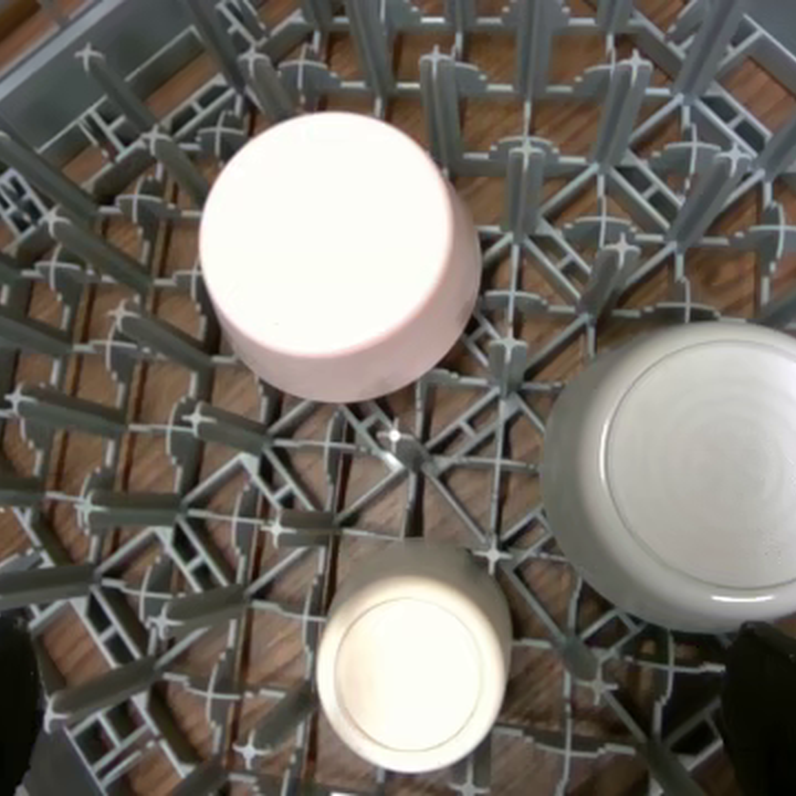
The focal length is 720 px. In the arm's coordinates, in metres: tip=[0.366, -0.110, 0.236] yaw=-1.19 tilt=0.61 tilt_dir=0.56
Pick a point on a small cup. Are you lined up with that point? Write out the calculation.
Small cup: pixel (412, 668)
Going straight down, the gripper lands at: (430, 580)
Gap right in the image ~ -0.005 m
Gap up in the image ~ -0.026 m
Image right, in the arm's axes = (cos(yaw), sin(yaw)) = (cos(-1.19), sin(-1.19)) = (0.372, -0.928)
Image up, in the arm's axes = (-sin(yaw), cos(yaw)) = (0.928, 0.372)
Move = gap right * image right + gap up * image up = -0.005 * (0.372, -0.928) + (-0.026) * (0.928, 0.372) = (-0.026, -0.005) m
Goal = tip + move = (0.366, -0.110) + (-0.026, -0.005) = (0.340, -0.115) m
Distance to move = sqrt((-0.026)**2 + (-0.005)**2) = 0.026 m
Lined up (within 0.02 m)? 0.026 >= 0.02, so no
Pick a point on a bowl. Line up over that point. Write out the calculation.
Bowl: pixel (337, 248)
Going straight down, the gripper lands at: (430, 580)
Gap right in the image ~ -0.036 m
Gap up in the image ~ 0.118 m
Image right, in the arm's axes = (cos(yaw), sin(yaw)) = (cos(-1.19), sin(-1.19)) = (0.372, -0.928)
Image up, in the arm's axes = (-sin(yaw), cos(yaw)) = (0.928, 0.372)
Move = gap right * image right + gap up * image up = -0.036 * (0.372, -0.928) + 0.118 * (0.928, 0.372) = (0.096, 0.077) m
Goal = tip + move = (0.366, -0.110) + (0.096, 0.077) = (0.462, -0.033) m
Distance to move = sqrt(0.096**2 + 0.077**2) = 0.123 m
Lined up before moving (within 0.02 m)? 0.123 >= 0.02, so no
